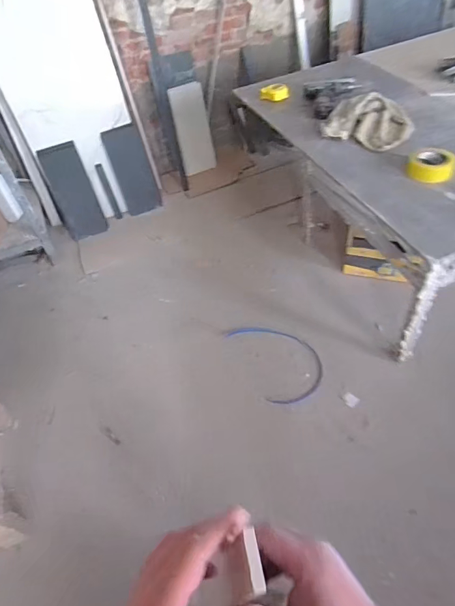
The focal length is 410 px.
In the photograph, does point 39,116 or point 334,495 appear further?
point 39,116

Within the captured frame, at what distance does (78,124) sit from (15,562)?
1.983 meters

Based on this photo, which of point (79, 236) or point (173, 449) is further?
point (79, 236)

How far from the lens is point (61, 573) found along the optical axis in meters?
1.371

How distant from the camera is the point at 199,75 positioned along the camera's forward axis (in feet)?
8.360

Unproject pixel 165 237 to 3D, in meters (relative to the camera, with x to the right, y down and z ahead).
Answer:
(-0.372, -0.395, 2.458)

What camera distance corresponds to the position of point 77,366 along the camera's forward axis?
1.812 m

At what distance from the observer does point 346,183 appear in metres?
1.215

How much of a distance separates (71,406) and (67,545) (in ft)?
1.687

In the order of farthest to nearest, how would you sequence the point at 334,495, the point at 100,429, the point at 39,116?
the point at 39,116 → the point at 100,429 → the point at 334,495

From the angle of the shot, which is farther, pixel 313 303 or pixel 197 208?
pixel 197 208

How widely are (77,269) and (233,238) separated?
0.892 metres

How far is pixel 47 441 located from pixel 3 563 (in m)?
0.414

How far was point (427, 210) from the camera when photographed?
115.2cm

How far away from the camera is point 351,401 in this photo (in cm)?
162.5

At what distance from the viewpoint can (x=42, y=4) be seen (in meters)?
1.896

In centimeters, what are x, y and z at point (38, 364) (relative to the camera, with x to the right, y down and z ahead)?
(-85.6, 27.8, 184.1)

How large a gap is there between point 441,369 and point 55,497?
1.544m

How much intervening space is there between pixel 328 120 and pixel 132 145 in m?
1.438

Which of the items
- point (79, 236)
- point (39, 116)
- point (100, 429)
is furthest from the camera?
point (79, 236)

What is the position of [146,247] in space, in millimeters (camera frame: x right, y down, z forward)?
(-476, -330, 2409)

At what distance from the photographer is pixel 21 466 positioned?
1560 mm

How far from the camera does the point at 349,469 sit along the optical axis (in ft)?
4.864
